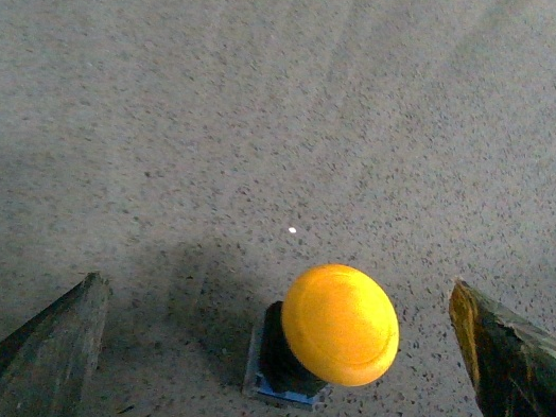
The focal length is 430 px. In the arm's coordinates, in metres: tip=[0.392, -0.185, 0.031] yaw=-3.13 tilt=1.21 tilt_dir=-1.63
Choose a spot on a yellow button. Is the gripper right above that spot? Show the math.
Yellow button: at (340, 325)
Going straight down, the gripper lands at: (202, 396)
Gap right in the picture ≈ 0.029 m
Gap up in the picture ≈ 0.005 m
Picture right, in the arm's axes = (cos(yaw), sin(yaw)) = (cos(-3.13), sin(-3.13)) = (-1.000, -0.012)
Picture up, in the arm's axes = (-sin(yaw), cos(yaw)) = (0.012, -1.000)
Move = gap right × picture right + gap up × picture up = 0.029 × (-1.000, -0.012) + 0.005 × (0.012, -1.000) = (-0.029, -0.005) m
Target = tip + move = (0.392, -0.185) + (-0.029, -0.005) = (0.363, -0.190) m
Length of the move = √((-0.029)² + (-0.005)²) = 0.029 m
Lined up (within 0.02 m)? 0.029 ≥ 0.02, so no
